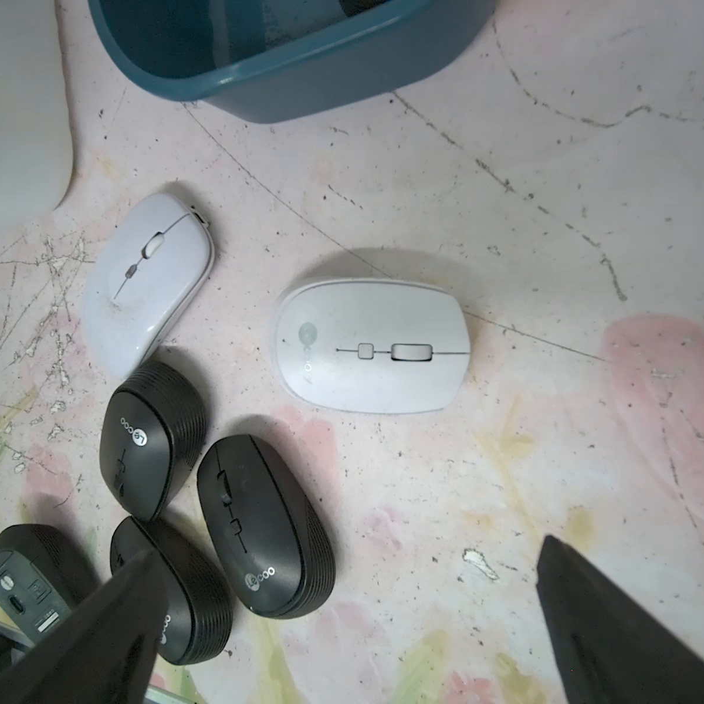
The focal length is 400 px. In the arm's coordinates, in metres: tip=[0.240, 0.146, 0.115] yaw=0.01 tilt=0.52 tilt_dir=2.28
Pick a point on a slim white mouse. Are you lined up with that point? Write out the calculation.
Slim white mouse: at (372, 345)
Going straight down, the gripper lands at: (425, 441)
Error right in the picture ~ -0.019 m
Error up in the picture ~ 0.045 m
Picture right, in the arm's axes = (cos(yaw), sin(yaw)) = (cos(0.01), sin(0.01)) = (1.000, 0.010)
Picture up, in the arm's axes = (-sin(yaw), cos(yaw)) = (-0.010, 1.000)
Move = error right * picture right + error up * picture up = -0.019 * (1.000, 0.010) + 0.045 * (-0.010, 1.000) = (-0.019, 0.045) m
New position = tip + move = (0.240, 0.146) + (-0.019, 0.045) = (0.221, 0.191) m
Length of the move = sqrt((-0.019)**2 + 0.045**2) = 0.049 m
Lined up (within 0.02 m)? 0.049 >= 0.02, so no
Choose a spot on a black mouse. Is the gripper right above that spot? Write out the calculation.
Black mouse: at (266, 526)
Going straight down, the gripper lands at: (425, 441)
Error right in the picture ~ -0.075 m
Error up in the picture ~ -0.043 m
Picture right, in the arm's axes = (cos(yaw), sin(yaw)) = (cos(0.01), sin(0.01)) = (1.000, 0.010)
Picture up, in the arm's axes = (-sin(yaw), cos(yaw)) = (-0.010, 1.000)
Move = error right * picture right + error up * picture up = -0.075 * (1.000, 0.010) + (-0.043) * (-0.010, 1.000) = (-0.075, -0.044) m
New position = tip + move = (0.240, 0.146) + (-0.075, -0.044) = (0.165, 0.102) m
Length of the move = sqrt((-0.075)**2 + (-0.044)**2) = 0.087 m
Lined up (within 0.02 m)? 0.087 >= 0.02, so no
